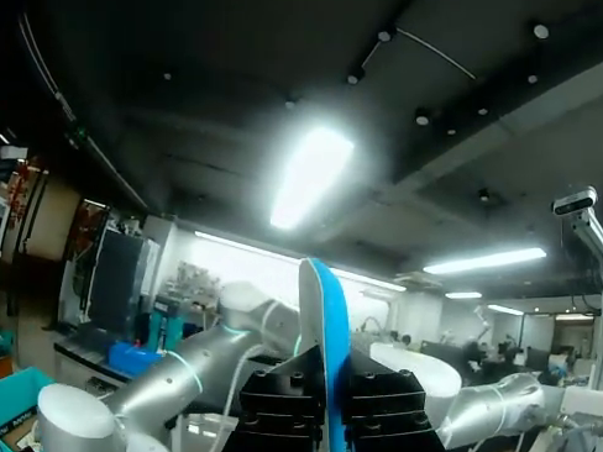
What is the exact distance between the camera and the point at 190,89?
2629 mm

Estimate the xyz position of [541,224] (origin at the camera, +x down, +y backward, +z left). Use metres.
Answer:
(-0.177, -2.761, -3.672)

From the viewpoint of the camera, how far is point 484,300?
551.1 centimetres

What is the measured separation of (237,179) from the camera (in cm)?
438.0

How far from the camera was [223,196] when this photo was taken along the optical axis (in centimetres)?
520.1

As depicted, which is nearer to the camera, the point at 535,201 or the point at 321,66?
the point at 321,66

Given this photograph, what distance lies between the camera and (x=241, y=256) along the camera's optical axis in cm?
622.9

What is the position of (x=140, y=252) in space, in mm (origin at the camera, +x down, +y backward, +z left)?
(150, -1616, 1172)

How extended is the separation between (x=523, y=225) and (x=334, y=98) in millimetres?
3466

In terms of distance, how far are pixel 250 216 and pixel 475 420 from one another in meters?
5.625

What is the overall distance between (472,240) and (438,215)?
110.6 cm

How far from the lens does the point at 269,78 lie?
2340 millimetres

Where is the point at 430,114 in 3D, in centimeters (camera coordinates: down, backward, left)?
(-112.3, -212.7, -118.9)

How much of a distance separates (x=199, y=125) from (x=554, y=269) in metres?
7.055

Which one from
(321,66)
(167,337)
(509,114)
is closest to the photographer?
(509,114)

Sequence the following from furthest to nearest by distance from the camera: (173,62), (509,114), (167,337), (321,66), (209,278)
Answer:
(209,278), (173,62), (321,66), (167,337), (509,114)

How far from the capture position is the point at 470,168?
8.619 feet

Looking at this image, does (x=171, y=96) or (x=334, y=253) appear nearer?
(x=171, y=96)

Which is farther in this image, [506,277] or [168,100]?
[506,277]

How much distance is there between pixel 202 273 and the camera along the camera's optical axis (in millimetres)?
5937

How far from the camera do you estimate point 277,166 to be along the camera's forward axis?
370.6 centimetres

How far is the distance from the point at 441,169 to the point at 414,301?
4.605m

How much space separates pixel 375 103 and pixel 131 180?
5662 mm
